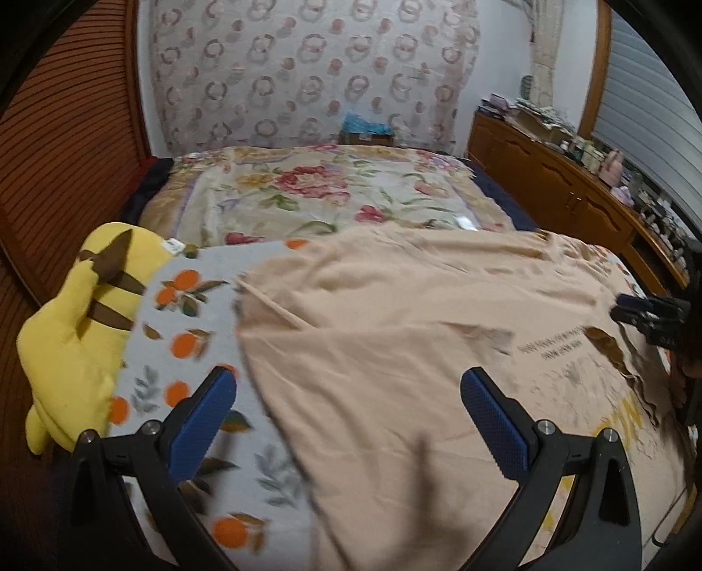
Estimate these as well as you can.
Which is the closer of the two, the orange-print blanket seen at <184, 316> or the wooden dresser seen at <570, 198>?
The orange-print blanket is the nearer one.
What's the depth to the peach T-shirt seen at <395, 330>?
I'd estimate 6.7 in.
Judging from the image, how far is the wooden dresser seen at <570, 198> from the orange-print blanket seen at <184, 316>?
Best guess: 64.1 in.
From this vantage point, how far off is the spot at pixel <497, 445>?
2.8 in.
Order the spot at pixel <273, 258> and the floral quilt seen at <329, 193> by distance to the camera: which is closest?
That's the spot at pixel <273, 258>.
